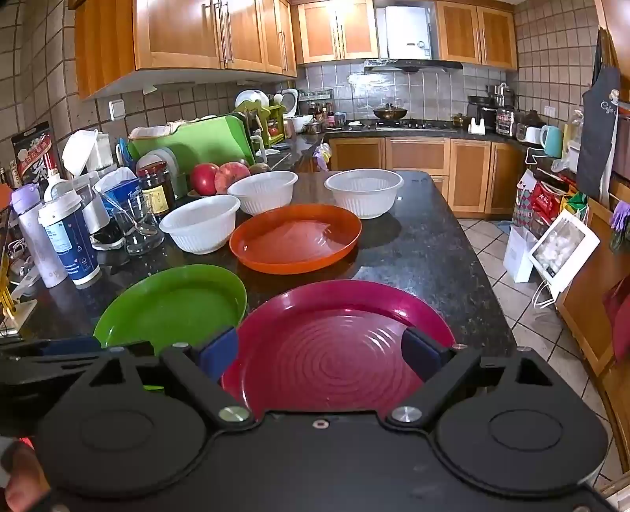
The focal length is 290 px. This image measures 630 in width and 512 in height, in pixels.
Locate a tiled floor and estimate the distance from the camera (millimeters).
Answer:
[524, 315], 1556 millimeters

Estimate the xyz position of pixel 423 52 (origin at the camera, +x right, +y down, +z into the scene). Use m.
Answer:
(0.958, -1.992, 2.195)

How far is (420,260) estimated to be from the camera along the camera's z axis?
371 mm

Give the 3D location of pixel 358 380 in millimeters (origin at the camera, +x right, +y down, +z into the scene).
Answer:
(27, 93, 214)

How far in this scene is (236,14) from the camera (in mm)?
1147

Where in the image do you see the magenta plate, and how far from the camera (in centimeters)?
(339, 347), 24.5 centimeters

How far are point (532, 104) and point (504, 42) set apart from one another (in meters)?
0.73

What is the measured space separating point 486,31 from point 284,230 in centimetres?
310.6

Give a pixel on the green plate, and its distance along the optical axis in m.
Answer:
(173, 307), 0.306 m

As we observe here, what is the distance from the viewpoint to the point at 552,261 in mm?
1209

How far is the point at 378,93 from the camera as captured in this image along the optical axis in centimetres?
277.0

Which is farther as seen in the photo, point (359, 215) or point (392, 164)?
point (392, 164)

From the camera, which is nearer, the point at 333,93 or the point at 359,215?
the point at 359,215

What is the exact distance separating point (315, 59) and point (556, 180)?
2.38 meters

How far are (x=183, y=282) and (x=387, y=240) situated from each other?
28.5 centimetres

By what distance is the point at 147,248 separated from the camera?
447 mm

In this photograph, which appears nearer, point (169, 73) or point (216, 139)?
point (216, 139)

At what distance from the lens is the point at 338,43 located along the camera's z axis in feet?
7.46

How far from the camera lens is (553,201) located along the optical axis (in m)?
1.56

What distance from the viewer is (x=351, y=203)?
1.500 feet
